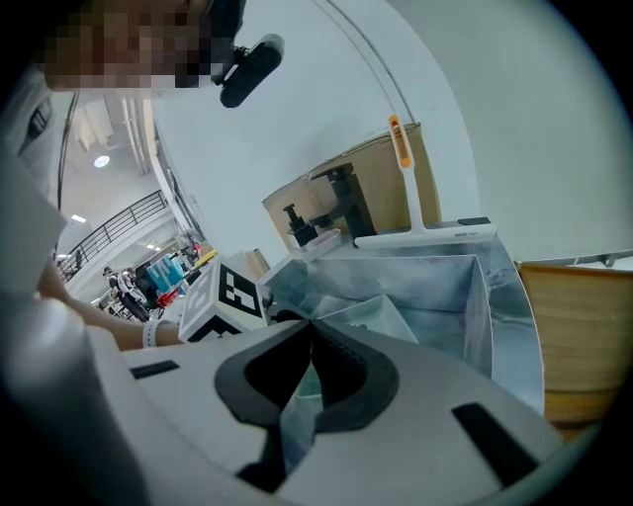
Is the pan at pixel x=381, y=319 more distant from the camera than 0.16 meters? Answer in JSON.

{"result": true}

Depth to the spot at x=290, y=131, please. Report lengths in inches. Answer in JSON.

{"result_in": 15.0}

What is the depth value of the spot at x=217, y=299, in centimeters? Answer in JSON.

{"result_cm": 10.0}

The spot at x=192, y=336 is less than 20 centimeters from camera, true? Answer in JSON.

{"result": true}

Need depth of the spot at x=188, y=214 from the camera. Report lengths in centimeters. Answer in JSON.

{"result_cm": 311.1}

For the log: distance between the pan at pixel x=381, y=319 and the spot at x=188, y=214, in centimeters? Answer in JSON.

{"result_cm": 457.9}

